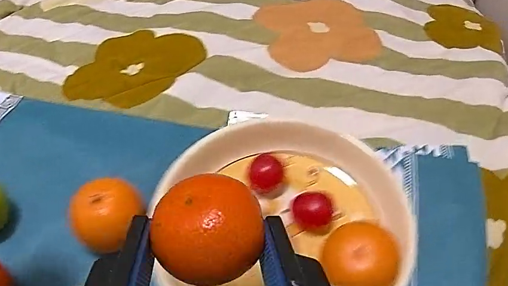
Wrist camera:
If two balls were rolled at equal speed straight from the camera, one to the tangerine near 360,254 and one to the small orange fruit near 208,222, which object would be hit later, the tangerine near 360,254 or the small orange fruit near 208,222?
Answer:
the tangerine
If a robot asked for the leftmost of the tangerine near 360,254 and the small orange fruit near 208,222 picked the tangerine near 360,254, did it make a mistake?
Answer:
yes
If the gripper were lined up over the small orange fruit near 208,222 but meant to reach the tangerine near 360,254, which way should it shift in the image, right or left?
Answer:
right
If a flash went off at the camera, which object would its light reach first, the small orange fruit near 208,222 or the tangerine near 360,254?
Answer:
the small orange fruit
